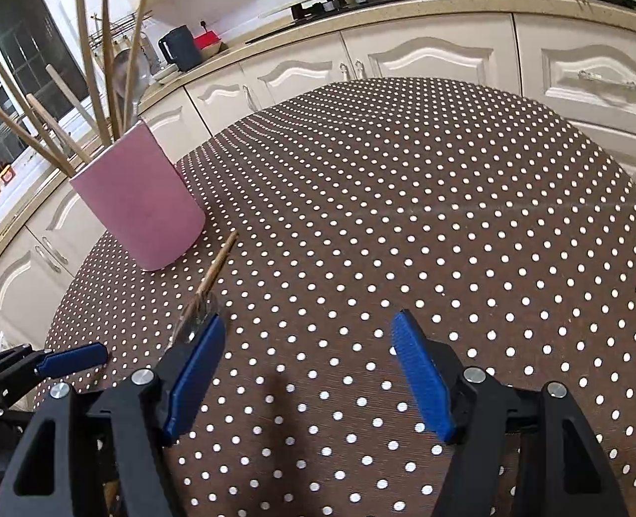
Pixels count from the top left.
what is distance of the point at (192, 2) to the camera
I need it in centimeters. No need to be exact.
108 cm
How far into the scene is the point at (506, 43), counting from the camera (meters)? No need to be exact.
0.34 m
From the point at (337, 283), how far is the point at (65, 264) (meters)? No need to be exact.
1.09 m
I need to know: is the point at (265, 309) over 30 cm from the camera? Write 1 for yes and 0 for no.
0
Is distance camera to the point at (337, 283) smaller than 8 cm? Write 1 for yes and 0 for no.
0
